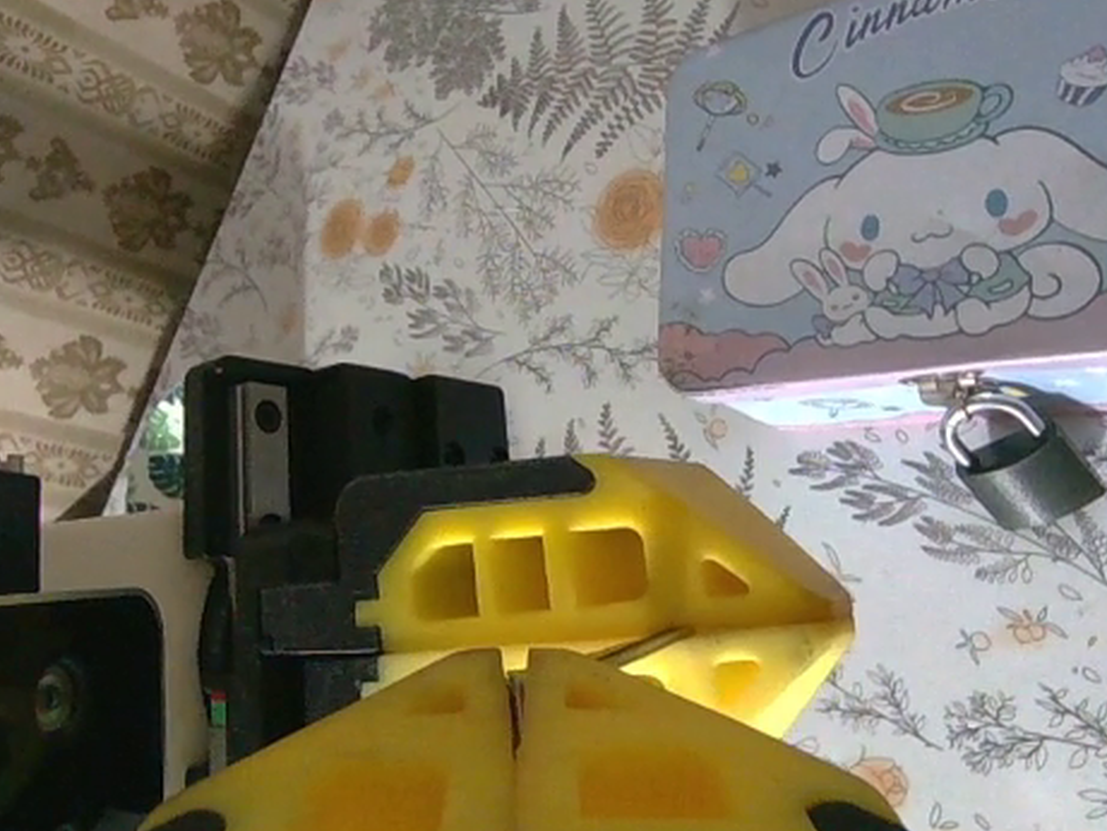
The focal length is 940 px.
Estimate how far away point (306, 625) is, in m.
0.14
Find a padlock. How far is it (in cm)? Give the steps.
Location: (1026, 476)
Opposite edges: (975, 494), (1055, 428)
Span in pixels = √((1055 - 975)² + (494 - 428)²) = 104 px
Physical span ≈ 3.0 cm
Depth = focal length × physical span / span in pixels = 940 × 3.0 / 104 = 27.1 cm
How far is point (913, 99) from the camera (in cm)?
27.9
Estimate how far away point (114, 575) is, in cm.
14.3
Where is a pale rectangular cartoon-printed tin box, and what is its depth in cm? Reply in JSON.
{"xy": [983, 164], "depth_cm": 26.1}
